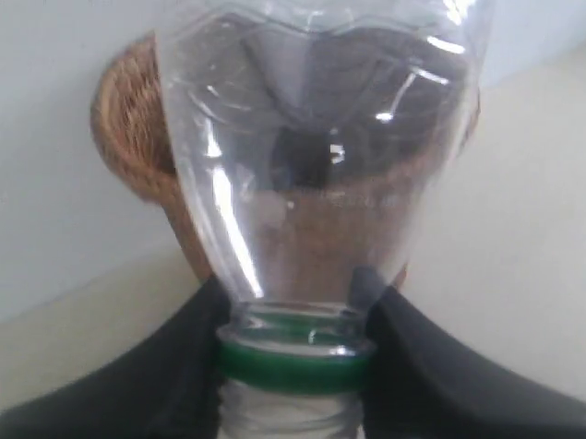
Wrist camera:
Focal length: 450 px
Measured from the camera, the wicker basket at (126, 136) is 0.315 metres away.
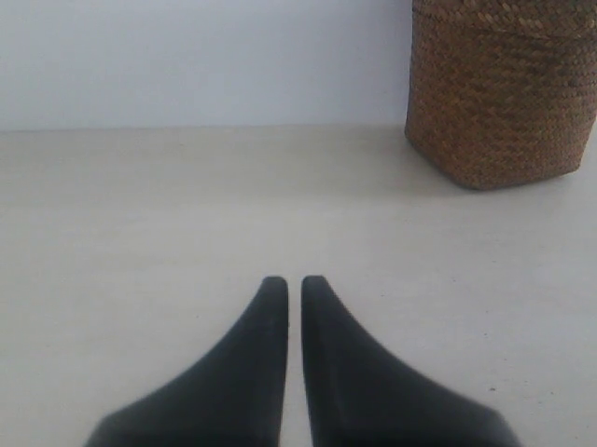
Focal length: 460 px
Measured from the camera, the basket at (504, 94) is 0.467 metres away.
